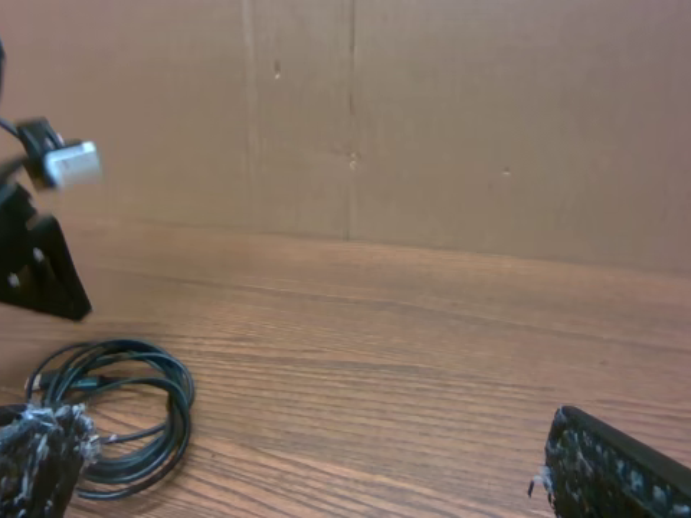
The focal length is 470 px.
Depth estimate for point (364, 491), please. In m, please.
0.293 m
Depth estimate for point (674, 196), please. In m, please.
0.535 m
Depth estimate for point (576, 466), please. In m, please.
0.088 m
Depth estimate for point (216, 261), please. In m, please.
0.599 m
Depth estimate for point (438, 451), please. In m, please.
0.322 m
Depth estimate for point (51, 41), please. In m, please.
0.651 m
